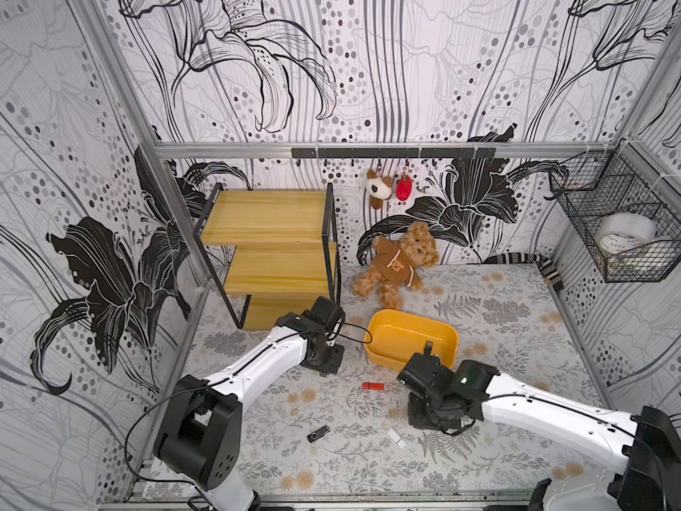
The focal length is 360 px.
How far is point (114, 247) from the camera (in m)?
0.82
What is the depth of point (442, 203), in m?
1.10
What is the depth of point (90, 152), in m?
0.73
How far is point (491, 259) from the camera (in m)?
1.25
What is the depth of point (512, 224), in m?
1.15
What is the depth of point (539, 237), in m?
1.19
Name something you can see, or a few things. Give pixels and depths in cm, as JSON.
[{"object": "black silver swivel usb drive", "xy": [324, 430], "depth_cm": 88.2}, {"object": "hanging red plush toy", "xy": [404, 186], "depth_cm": 96.0}, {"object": "black hook rail", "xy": [296, 153], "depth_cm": 91.9}, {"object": "hanging plush dog toy", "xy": [379, 189], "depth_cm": 96.2}, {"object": "brown teddy bear", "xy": [398, 265], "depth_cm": 112.2}, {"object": "black wire basket", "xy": [634, 227], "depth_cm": 73.5}]
